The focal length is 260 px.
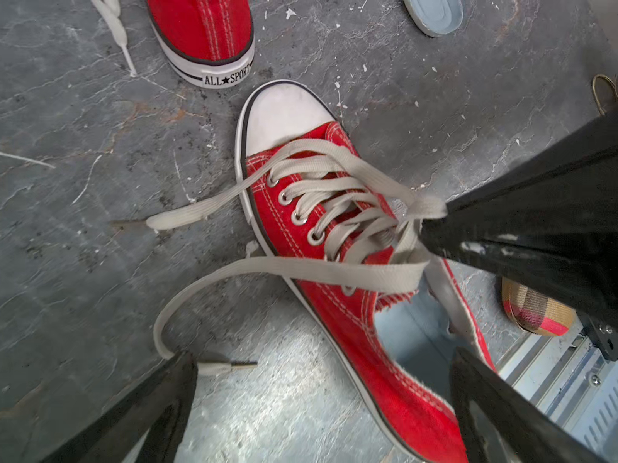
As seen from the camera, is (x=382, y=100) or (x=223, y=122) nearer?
(x=223, y=122)

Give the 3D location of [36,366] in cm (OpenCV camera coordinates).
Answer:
(-14.8, 6.9, 15.2)

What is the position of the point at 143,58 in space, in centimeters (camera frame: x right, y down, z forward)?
(-11.8, -11.6, 18.8)

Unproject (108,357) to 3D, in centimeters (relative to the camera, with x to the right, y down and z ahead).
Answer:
(-11.6, 6.8, 16.1)

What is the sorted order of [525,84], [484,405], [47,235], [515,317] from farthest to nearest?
[525,84], [515,317], [47,235], [484,405]

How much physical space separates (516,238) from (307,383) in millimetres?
156

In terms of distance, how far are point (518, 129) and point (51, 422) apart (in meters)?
0.452

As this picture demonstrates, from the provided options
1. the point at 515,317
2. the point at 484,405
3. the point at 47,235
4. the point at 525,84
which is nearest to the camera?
the point at 484,405

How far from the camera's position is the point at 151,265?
0.565 ft

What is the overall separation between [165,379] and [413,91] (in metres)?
0.283

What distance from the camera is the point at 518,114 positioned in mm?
287

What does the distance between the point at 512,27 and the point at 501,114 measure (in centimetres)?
13.0

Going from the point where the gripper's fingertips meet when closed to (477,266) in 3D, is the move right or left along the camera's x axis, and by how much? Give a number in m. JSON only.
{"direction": "right", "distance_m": 0.060}

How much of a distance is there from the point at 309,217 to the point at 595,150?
119 mm

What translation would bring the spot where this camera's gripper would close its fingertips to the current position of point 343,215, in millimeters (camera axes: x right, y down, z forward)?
(15, -56, 54)

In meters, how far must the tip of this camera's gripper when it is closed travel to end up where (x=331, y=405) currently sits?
0.116

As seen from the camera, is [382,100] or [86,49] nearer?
[86,49]

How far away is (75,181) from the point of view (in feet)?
0.551

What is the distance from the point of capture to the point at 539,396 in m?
0.236

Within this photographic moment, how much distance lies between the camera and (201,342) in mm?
174

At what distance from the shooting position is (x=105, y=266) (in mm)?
166

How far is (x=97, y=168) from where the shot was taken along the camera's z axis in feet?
0.563

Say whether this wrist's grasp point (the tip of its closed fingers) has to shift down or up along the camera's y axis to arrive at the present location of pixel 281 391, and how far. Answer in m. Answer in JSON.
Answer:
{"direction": "down", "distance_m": 0.055}

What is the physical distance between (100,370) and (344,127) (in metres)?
0.229

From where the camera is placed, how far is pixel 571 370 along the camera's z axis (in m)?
0.251

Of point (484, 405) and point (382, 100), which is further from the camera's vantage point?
point (382, 100)

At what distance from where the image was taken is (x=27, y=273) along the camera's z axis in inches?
6.16
